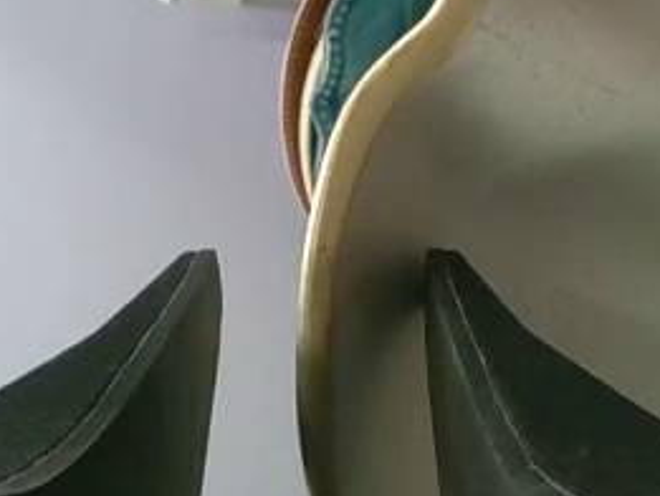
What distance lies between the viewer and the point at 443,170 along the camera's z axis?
0.154 m

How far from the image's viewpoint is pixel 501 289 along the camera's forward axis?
0.164 meters

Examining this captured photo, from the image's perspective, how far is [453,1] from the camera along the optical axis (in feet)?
0.466

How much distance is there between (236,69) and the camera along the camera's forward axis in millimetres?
820

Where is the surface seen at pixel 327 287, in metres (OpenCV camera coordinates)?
(0.000, 0.005, 0.142)

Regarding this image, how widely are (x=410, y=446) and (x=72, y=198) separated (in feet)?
2.242

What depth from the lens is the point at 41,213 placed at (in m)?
0.798

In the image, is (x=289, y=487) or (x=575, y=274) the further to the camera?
(x=289, y=487)

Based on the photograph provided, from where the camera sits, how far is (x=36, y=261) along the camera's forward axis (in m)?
0.797

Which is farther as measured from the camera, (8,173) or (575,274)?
(8,173)

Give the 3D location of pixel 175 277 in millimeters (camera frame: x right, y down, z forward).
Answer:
(-20, 4, 133)

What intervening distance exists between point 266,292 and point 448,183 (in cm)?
67.4

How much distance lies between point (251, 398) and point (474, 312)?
720 mm

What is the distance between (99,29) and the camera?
804 mm

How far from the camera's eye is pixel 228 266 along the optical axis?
2.689ft

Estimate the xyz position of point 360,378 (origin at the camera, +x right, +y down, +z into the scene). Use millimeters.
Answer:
(5, 19, 149)

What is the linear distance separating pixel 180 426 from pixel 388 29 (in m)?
0.257

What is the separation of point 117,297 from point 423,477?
673 mm

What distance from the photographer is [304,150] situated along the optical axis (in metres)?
0.377

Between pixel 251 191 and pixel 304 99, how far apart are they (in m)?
0.447
